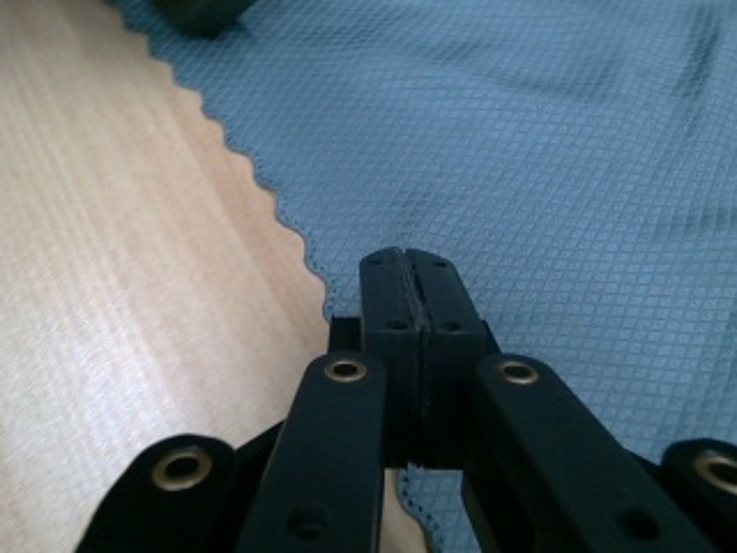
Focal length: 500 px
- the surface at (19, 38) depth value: 144 mm
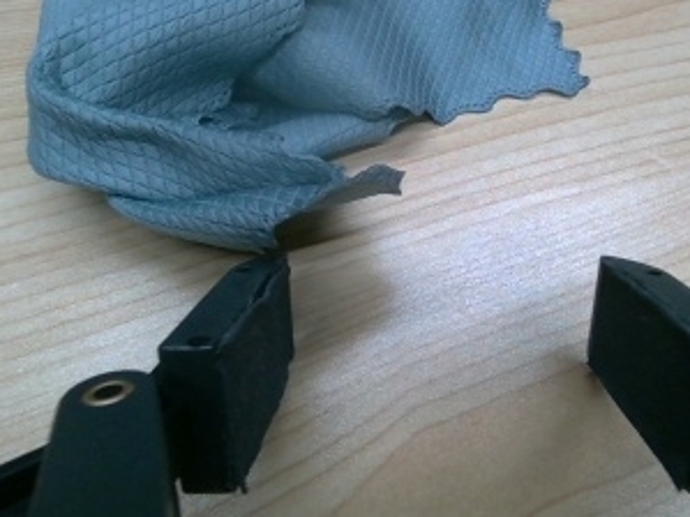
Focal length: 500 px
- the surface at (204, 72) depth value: 122 mm
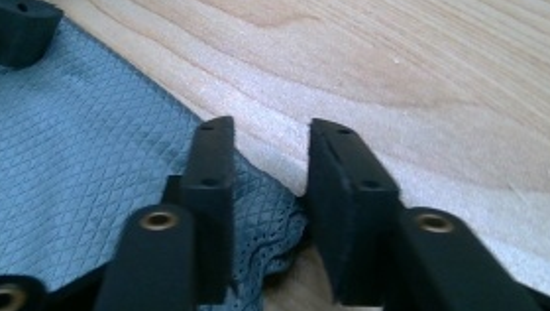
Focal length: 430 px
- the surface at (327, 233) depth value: 83 mm
